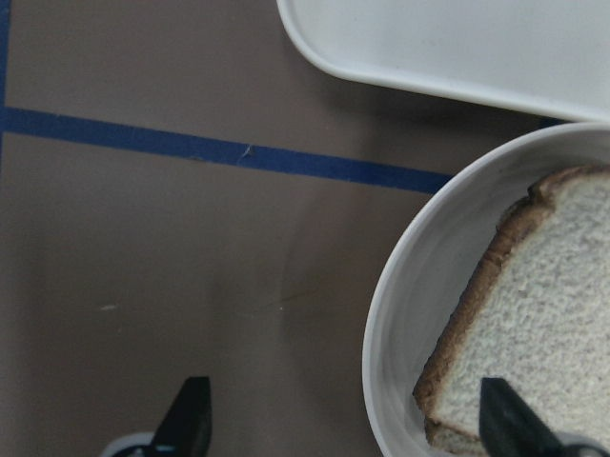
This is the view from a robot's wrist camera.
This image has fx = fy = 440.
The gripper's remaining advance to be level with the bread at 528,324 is 3 centimeters.
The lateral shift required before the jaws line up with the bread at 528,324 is 8 centimeters right.
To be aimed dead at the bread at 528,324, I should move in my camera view up.
